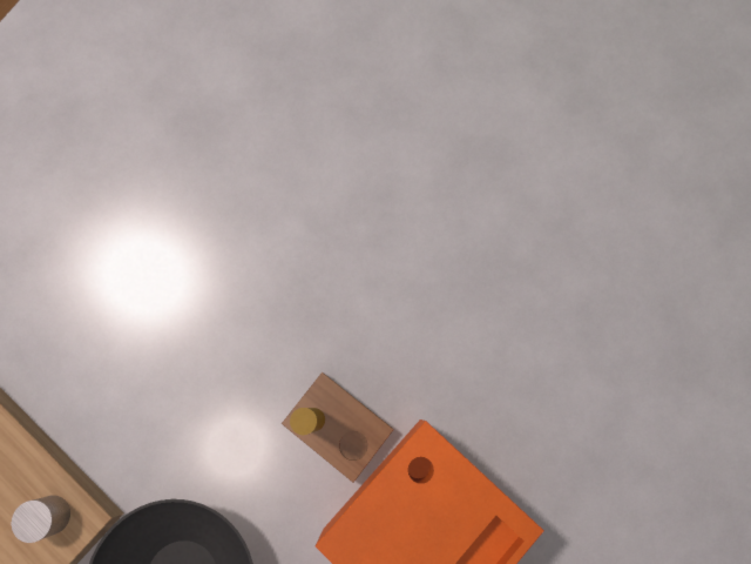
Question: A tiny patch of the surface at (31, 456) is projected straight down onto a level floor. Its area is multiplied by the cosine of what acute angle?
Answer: 0°

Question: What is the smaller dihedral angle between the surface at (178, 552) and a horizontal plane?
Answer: 0°

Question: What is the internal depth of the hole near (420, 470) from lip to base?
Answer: 3 cm

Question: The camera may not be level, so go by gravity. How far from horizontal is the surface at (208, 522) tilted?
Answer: 43°

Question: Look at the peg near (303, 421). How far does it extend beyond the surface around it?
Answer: 6 cm

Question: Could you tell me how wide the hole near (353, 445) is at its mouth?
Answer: 2 cm

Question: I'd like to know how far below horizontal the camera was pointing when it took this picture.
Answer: 79°

